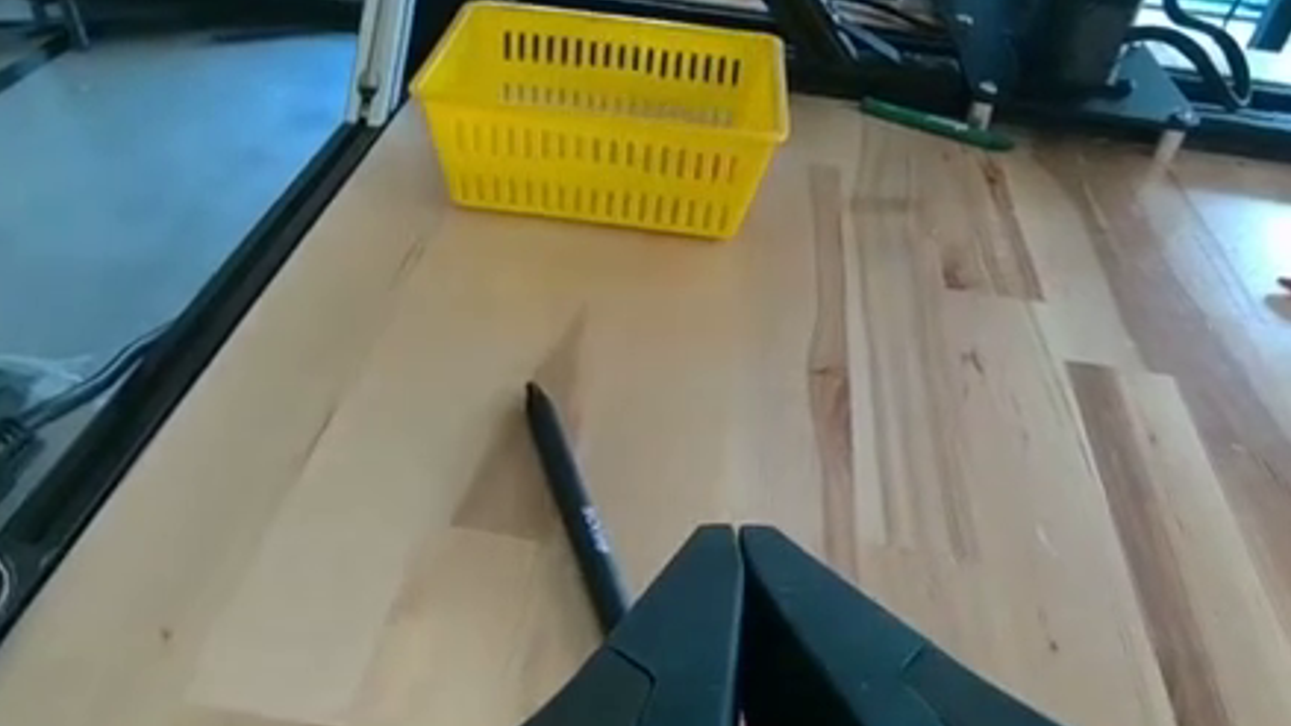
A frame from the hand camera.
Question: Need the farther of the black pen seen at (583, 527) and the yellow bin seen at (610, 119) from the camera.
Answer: the yellow bin

